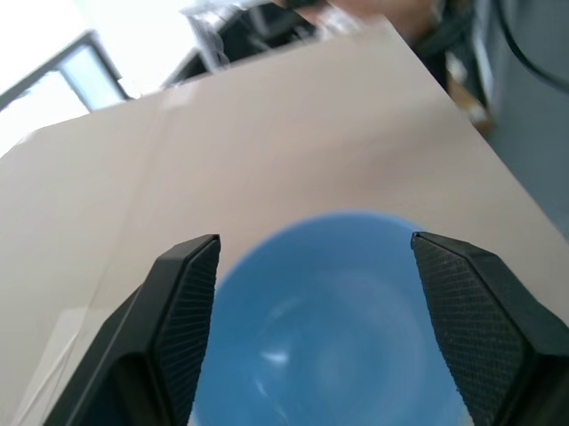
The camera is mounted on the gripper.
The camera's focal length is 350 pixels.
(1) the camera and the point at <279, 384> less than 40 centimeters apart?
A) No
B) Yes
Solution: B) Yes
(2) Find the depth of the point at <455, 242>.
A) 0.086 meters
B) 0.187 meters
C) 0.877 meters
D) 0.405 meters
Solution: A) 0.086 meters
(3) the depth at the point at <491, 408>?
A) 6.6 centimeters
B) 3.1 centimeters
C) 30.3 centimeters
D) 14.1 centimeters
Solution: A) 6.6 centimeters
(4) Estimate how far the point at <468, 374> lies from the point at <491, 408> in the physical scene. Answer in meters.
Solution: 0.008 meters
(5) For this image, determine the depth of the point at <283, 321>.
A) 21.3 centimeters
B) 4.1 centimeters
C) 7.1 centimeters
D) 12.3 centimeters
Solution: A) 21.3 centimeters
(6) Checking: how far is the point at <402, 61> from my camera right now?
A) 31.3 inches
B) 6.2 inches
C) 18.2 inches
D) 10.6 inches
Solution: C) 18.2 inches
